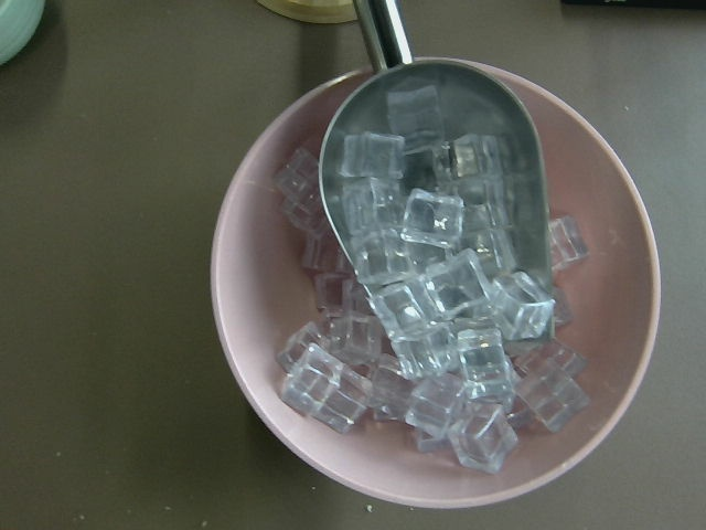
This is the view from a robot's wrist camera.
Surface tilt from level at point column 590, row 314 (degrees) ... 75
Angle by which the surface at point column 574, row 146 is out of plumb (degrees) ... 10
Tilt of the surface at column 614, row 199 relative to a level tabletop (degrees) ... 81
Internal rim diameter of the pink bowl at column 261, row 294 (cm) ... 19.1
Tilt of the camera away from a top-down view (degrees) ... 8
